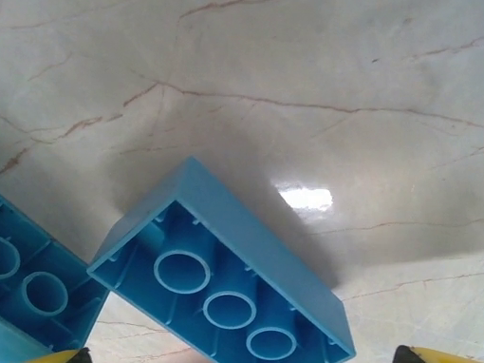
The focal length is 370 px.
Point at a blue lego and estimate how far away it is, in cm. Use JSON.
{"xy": [195, 276], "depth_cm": 9.1}
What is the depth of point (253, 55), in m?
0.080
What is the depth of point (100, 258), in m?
0.085
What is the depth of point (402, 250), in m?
0.106
